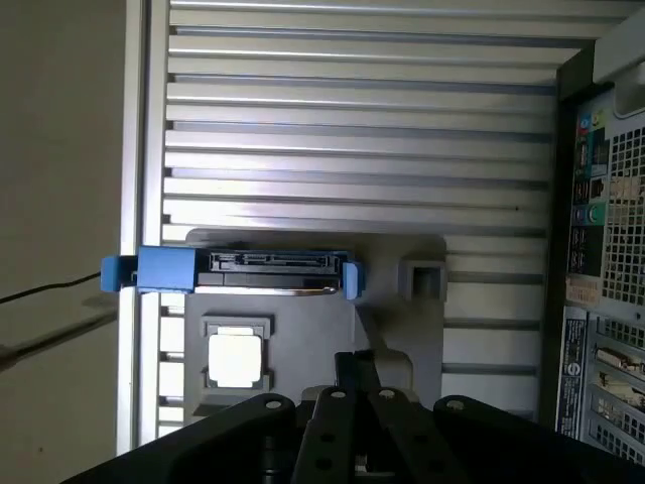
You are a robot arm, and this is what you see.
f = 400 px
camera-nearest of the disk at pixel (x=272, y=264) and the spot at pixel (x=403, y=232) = disk at pixel (x=272, y=264)
